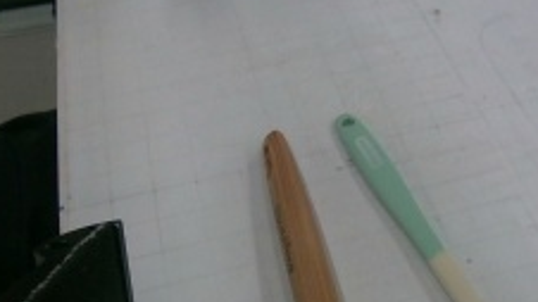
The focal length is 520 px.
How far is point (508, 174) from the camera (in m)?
0.288
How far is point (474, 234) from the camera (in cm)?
26.8
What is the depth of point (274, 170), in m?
0.271
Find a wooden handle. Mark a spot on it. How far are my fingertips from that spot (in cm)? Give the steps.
Where the fingertips would meet: at (362, 247), depth ≈ 11.2 cm
Wooden handle: at (308, 267), depth ≈ 23.4 cm
Forward = object depth − fingertip depth = 23.4 − 11.2 = 12.2 cm
Right of the fingertips ≈ -1.5 cm
Down from the fingertips ≈ 1.6 cm
Straight-line distance = √(forward² + right² + down²) = √(12.2² + (-1.5)² + 1.6²) = 12.4 cm
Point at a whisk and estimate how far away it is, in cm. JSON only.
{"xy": [301, 219], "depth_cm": 25.0}
